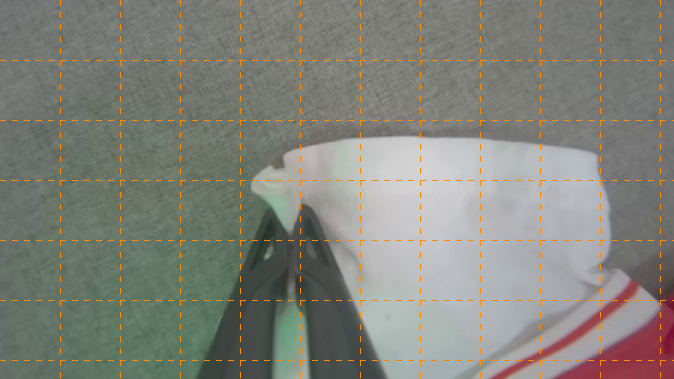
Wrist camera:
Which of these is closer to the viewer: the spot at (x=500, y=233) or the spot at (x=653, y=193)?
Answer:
the spot at (x=500, y=233)
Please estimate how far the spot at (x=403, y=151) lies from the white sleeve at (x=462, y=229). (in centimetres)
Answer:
3.3 cm
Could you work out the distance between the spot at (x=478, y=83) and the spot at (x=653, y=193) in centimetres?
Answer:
9.2 cm
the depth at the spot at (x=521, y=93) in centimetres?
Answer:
14.1 cm
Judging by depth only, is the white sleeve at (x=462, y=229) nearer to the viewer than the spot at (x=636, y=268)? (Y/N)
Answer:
Y
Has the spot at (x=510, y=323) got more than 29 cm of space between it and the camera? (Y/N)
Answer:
N
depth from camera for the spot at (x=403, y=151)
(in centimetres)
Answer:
11.7 cm
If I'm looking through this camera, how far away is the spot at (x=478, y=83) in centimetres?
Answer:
13.7 cm
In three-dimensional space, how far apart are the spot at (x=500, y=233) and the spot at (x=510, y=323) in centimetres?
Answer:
3.1 cm
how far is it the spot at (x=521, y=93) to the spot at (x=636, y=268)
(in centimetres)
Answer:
9.0 cm
